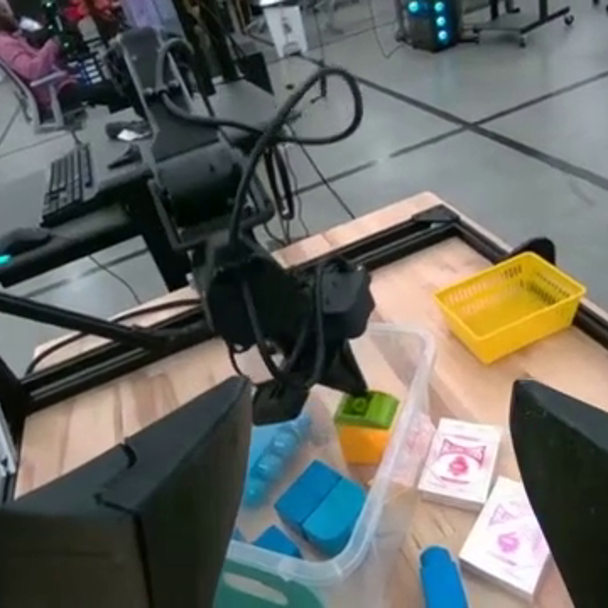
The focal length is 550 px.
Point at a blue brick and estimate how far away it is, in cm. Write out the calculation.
Pixel: (333, 521)
Opposite edges: (315, 544), (362, 490)
Size in pixels = √((362 − 315)² + (544 − 490)²) = 72 px
Real size ≈ 6.7 cm
Depth = focal length × real size / size in pixels = 550 × 6.7 / 72 = 51.2 cm
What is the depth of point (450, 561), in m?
0.47
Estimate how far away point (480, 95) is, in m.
3.83
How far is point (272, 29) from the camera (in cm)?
524.4
